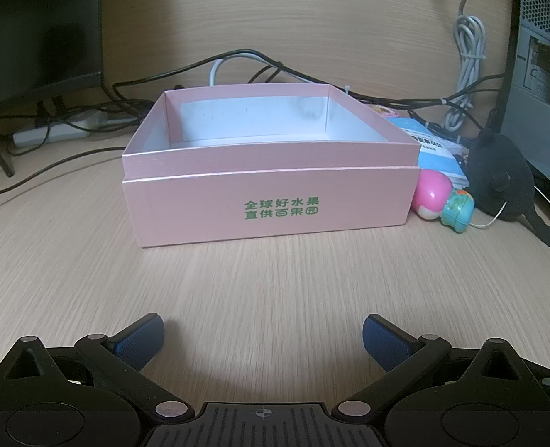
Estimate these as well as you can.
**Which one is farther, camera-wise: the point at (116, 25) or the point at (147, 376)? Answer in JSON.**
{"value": "point at (116, 25)"}

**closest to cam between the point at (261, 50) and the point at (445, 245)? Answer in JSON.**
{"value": "point at (445, 245)"}

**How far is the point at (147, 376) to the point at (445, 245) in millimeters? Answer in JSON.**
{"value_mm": 219}

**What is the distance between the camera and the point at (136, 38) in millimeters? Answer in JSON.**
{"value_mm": 386}

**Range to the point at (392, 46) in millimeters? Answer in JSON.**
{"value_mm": 370}

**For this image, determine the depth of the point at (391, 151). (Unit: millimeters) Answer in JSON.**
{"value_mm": 190}

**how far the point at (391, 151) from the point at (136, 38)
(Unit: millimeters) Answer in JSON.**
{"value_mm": 425}

